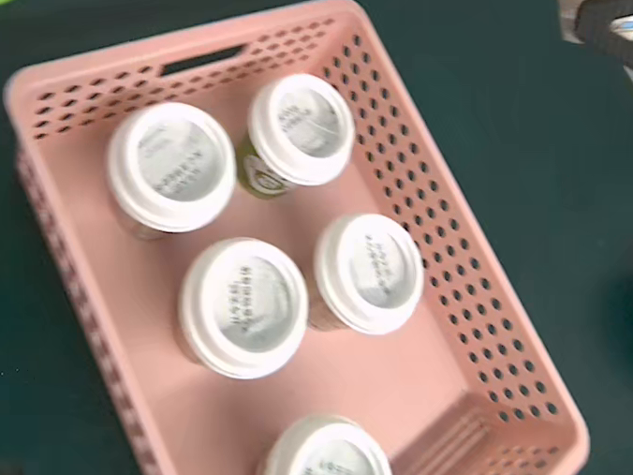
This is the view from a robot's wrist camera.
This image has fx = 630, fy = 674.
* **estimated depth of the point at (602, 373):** 561 millimeters
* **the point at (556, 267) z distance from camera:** 573 millimeters
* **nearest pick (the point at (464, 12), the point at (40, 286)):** the point at (40, 286)
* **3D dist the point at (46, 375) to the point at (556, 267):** 424 millimeters
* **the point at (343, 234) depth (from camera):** 389 millimeters
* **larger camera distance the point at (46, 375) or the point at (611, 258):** the point at (611, 258)
